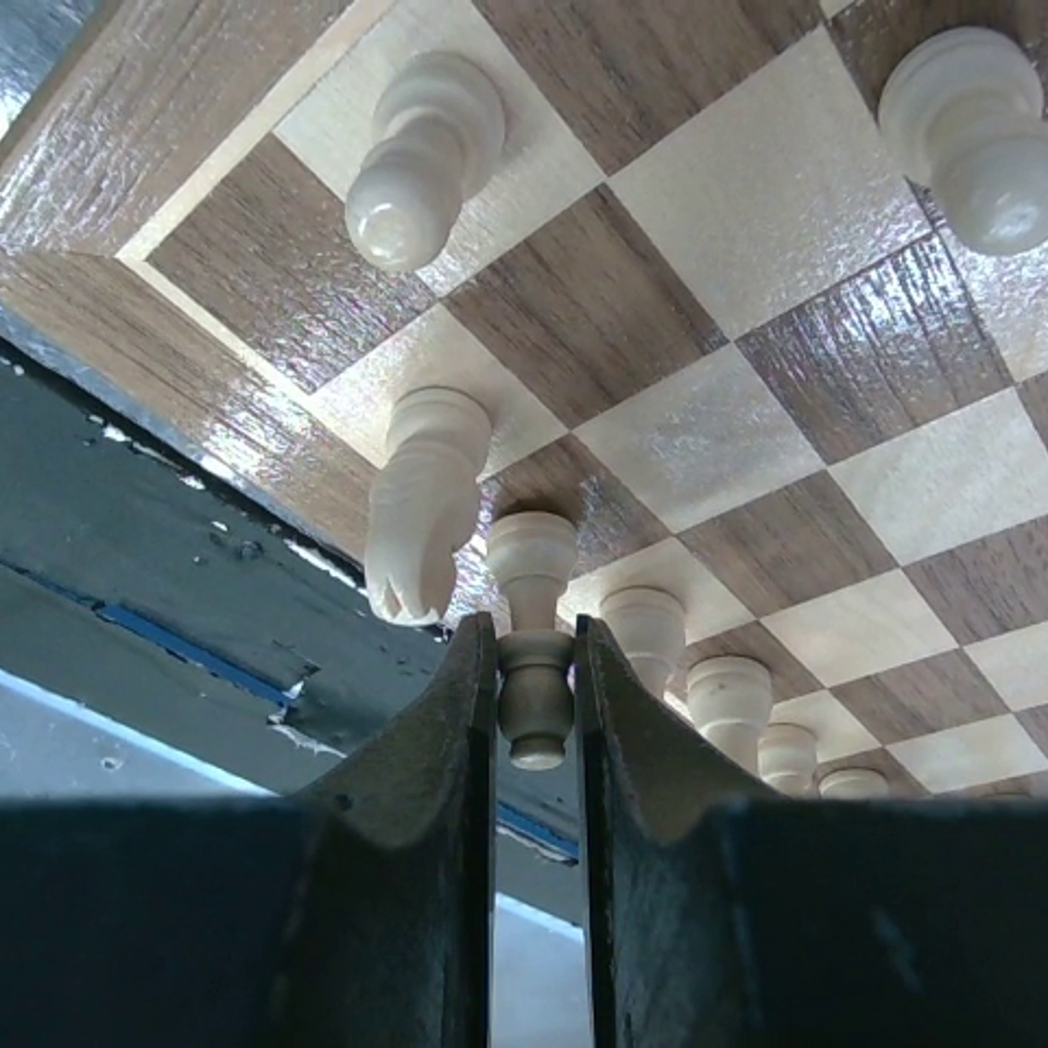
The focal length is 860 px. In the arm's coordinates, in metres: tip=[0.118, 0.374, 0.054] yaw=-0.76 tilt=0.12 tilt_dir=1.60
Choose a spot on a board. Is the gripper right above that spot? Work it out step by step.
Board: pixel (728, 219)
Going straight down, the gripper lands at: (535, 629)
Offset right in the picture ≈ 0.024 m
Offset up in the picture ≈ 0.069 m
Picture right, in the arm's axes = (cos(yaw), sin(yaw)) = (cos(-0.76), sin(-0.76)) = (0.725, -0.689)
Picture up, in the arm's axes = (-sin(yaw), cos(yaw)) = (0.689, 0.725)
Move = offset right × picture right + offset up × picture up = 0.024 × (0.725, -0.689) + 0.069 × (0.689, 0.725) = (0.065, 0.033) m
New position = tip + move = (0.118, 0.374) + (0.065, 0.033) = (0.183, 0.407) m
Distance to move = √(0.065² + 0.033²) = 0.073 m
Lined up (within 0.02 m)? 0.073 ≥ 0.02, so no
